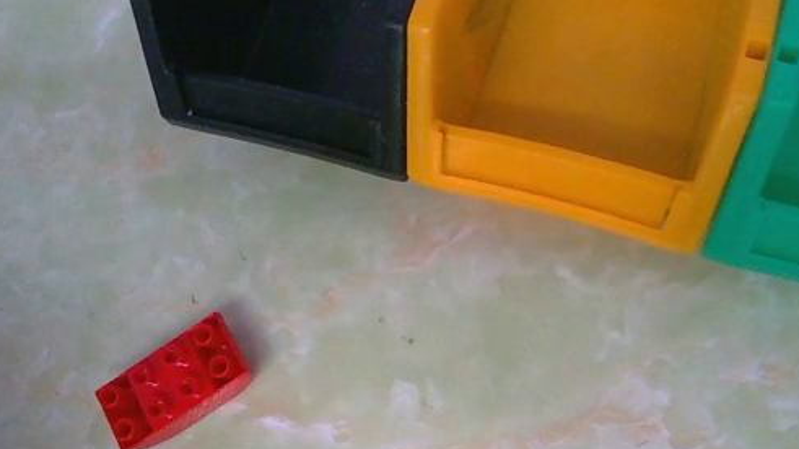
- Is the red lego at pixel (194, 374) narrow enough to fit between gripper fingers opened all the way to 2.1 centimetres? (yes/no)
- no
- Which side of the image should the red lego at pixel (194, 374) move toward to become horizontally centred?
- right
